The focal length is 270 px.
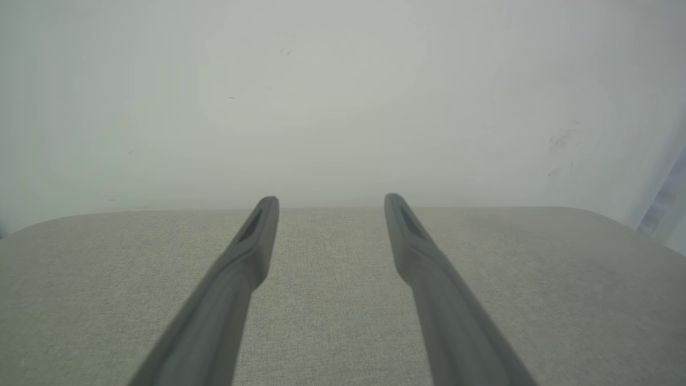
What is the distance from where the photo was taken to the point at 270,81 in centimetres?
52.6

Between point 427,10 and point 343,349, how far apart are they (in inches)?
23.58

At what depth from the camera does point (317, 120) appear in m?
0.572

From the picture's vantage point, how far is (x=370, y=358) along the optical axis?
22.9 cm

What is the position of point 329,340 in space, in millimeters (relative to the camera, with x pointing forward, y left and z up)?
(240, 12, -130)

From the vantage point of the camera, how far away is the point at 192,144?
555mm

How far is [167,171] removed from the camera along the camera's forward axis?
1.871ft

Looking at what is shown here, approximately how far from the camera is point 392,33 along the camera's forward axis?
524 millimetres

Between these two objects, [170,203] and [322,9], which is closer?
[322,9]

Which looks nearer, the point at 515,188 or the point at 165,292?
the point at 165,292

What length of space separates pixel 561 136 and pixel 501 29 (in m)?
0.346

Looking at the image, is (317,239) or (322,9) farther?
(322,9)

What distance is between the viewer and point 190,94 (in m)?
0.513

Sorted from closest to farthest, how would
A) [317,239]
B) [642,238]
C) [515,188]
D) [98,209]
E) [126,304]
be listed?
[126,304], [317,239], [642,238], [98,209], [515,188]

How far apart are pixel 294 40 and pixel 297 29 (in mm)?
21

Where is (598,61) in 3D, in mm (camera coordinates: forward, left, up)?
(619, -636, 326)

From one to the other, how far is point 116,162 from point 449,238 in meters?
0.662

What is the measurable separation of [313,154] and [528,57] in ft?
1.771

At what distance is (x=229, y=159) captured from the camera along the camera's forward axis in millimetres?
579

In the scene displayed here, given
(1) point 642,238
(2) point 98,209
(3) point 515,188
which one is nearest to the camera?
(1) point 642,238

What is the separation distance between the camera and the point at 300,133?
57.8 cm

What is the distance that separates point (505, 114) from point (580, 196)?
0.423 m

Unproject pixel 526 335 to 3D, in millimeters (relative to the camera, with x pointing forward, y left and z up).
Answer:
(257, -178, -139)
